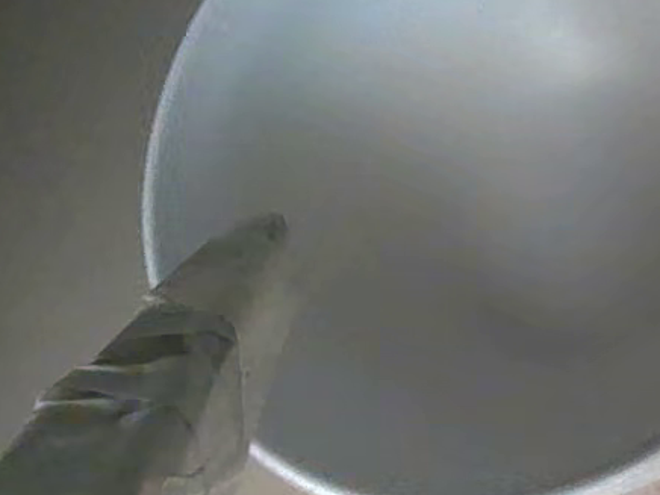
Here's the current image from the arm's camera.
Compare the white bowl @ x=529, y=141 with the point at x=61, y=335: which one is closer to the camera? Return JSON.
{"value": "white bowl @ x=529, y=141"}
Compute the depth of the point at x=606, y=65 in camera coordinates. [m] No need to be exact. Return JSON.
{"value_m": 0.18}
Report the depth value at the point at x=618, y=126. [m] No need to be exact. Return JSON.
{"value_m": 0.18}
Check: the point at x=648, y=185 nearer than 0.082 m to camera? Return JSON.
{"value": false}
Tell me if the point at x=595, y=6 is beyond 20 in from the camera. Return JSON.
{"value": false}
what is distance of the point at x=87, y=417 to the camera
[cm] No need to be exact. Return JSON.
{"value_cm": 10}
